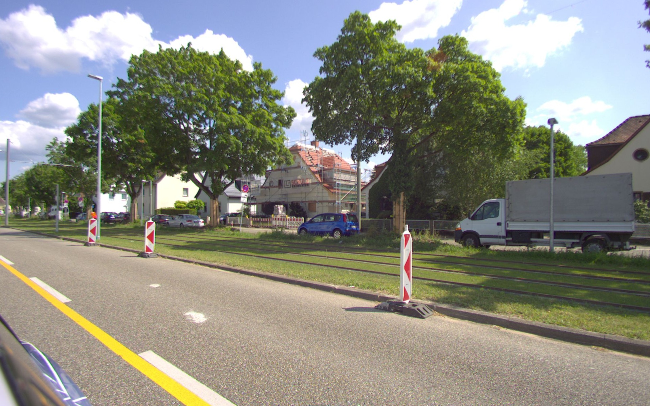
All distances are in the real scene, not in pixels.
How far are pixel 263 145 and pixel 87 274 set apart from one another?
18747mm

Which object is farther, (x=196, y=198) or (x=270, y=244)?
(x=196, y=198)

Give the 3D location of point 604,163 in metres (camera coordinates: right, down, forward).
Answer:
(18.49, -2.39, 21.93)

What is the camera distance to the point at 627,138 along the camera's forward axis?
22.9 m

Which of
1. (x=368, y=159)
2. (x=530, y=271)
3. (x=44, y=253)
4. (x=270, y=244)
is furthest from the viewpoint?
(x=368, y=159)

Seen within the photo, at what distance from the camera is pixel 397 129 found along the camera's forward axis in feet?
52.0

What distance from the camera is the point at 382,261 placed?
10.8 meters

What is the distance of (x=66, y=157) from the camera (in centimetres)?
4476

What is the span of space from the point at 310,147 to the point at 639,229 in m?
36.4

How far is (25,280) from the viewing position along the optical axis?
7.34 metres

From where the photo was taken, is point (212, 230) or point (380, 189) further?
point (380, 189)

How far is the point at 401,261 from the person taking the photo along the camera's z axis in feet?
34.8

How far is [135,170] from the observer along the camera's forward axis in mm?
37217

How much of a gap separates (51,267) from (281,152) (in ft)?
62.9

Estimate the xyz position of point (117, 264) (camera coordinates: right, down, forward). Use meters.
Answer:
(-5.70, 1.72, 9.51)

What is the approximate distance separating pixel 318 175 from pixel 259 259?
28988mm

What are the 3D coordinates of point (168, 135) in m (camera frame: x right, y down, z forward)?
(-11.53, -4.90, 25.75)

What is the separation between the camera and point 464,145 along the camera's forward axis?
1404 centimetres

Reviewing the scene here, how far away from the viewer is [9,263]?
950 centimetres

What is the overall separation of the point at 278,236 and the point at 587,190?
14.3 metres

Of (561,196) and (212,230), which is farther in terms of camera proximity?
(212,230)

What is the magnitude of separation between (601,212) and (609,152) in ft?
52.7

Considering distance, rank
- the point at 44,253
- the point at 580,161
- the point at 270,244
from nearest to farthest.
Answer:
the point at 44,253, the point at 270,244, the point at 580,161
